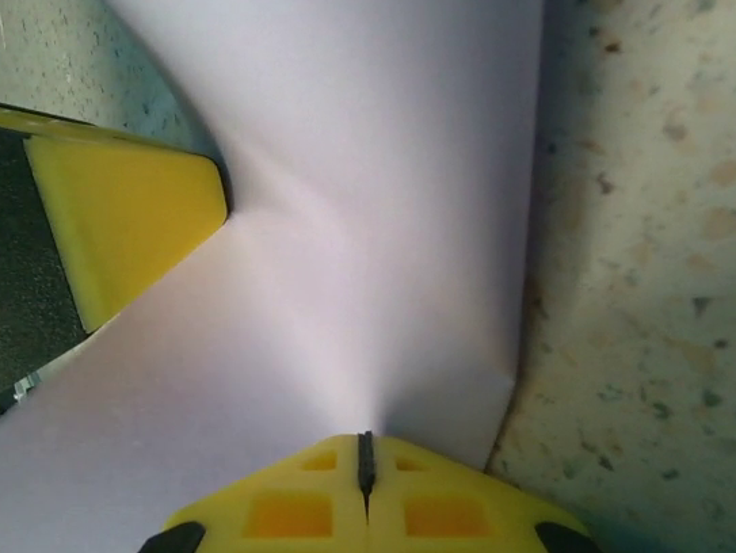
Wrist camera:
Which one is closer to the lens, the surface at (625, 492) or the paper located at (359, 209), in this image? -> surface at (625, 492)
Given 5 cm, is the surface at (370, 286) nearer the camera than that? -> Nope.
What is the distance between the camera and the surface at (77, 171)? (Unit: cm) Digits only. -> 8.6
how far away is the surface at (86, 45) from the camera in this shot
(Unit: cm) Digits only. -> 17.3
Could you estimate how far the surface at (370, 437) is from the camera? (Unit: cm) Digits only. -> 8.8
Give me the range from the camera to the surface at (691, 69). (Unit: cm) Digits only. -> 4.7
